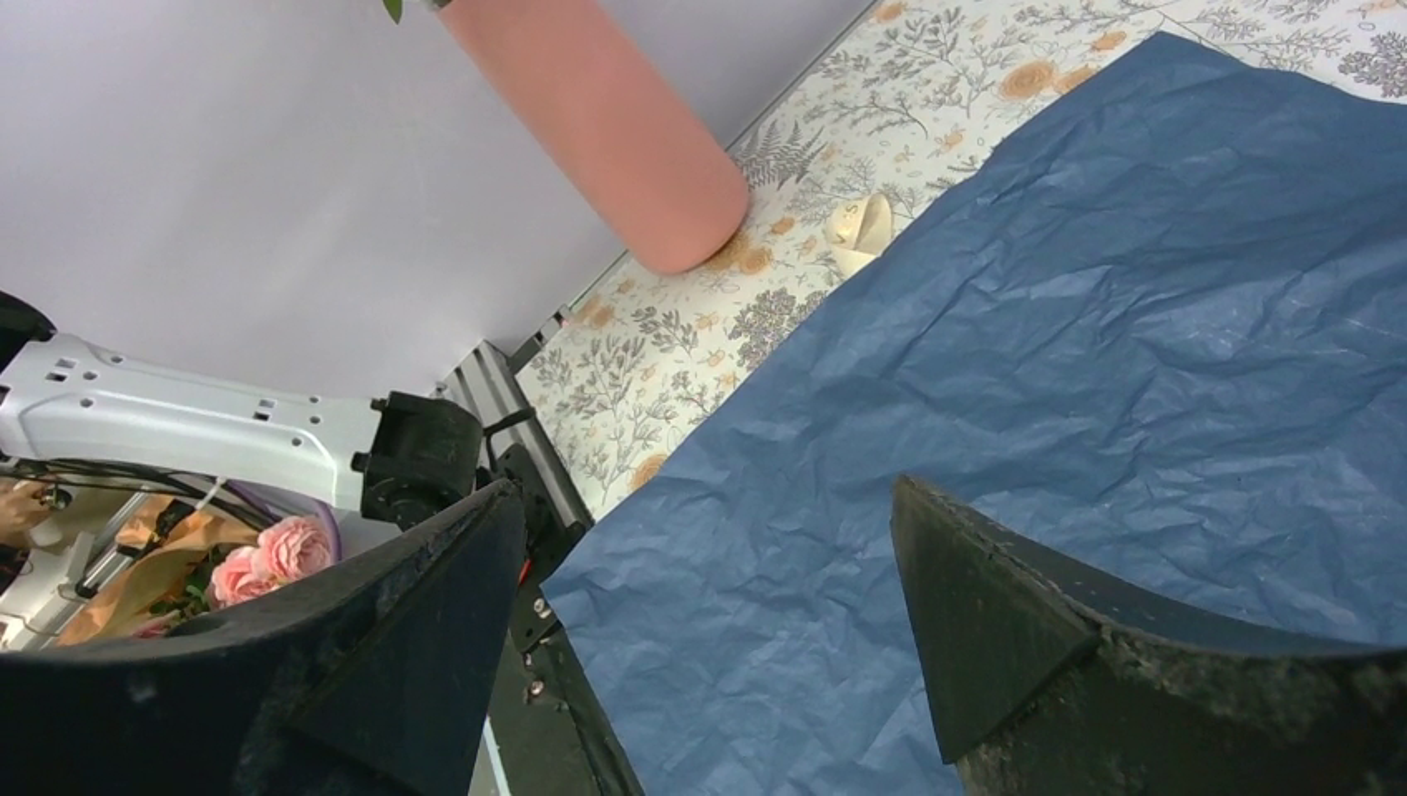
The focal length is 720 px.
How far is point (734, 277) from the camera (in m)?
0.600
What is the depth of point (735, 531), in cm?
44.9
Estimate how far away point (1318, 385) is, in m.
0.309
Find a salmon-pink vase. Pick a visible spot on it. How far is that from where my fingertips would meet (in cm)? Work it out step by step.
Where the fingertips would meet: pixel (706, 494), depth: about 14.9 cm
Salmon-pink vase: pixel (637, 153), depth: about 56.2 cm
Forward = object depth - fingertip depth = 56.2 - 14.9 = 41.3 cm
Right of the fingertips: about -5.6 cm
Down from the fingertips: about -21.7 cm
Distance = sqrt(forward^2 + right^2 + down^2) = sqrt(41.3^2 + (-5.6)^2 + (-21.7)^2) = 47.0 cm
